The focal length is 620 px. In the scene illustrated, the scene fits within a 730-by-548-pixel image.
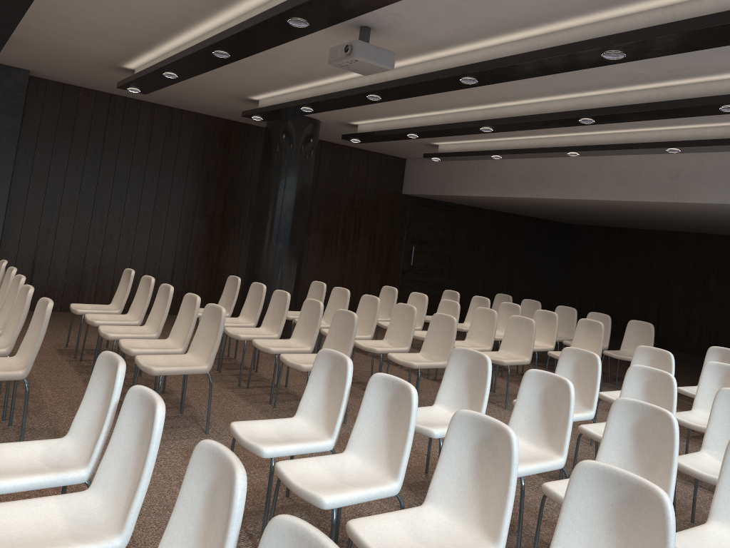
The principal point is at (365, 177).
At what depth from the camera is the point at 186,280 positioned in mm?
9726

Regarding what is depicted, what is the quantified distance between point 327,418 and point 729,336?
11.4m

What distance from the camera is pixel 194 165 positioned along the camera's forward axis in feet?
32.2

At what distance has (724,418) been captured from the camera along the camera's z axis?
4.03 meters

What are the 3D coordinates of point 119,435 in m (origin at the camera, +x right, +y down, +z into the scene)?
(-0.96, 1.01, 2.44)

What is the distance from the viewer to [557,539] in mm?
2206

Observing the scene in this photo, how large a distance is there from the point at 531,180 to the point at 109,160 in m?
6.33

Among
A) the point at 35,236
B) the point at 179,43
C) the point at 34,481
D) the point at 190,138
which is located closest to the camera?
the point at 34,481

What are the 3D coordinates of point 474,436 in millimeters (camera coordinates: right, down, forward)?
(462, 1093, 2640)

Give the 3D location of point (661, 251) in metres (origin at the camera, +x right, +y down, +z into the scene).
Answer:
(6.38, 1.60, 13.46)

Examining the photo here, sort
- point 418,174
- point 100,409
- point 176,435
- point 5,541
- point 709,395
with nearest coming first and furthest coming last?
point 5,541 → point 100,409 → point 176,435 → point 709,395 → point 418,174

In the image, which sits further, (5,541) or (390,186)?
(390,186)

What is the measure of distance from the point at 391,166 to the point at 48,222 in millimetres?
6047

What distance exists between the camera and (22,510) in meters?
2.22

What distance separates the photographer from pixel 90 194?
891cm

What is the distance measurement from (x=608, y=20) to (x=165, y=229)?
24.3 ft

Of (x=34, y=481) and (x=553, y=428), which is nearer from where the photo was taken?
(x=34, y=481)

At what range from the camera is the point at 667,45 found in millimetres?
3730

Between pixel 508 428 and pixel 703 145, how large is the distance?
5.14 metres

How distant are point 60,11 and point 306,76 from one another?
93.5 inches

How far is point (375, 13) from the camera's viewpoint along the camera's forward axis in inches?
176

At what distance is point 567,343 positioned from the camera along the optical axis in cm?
856
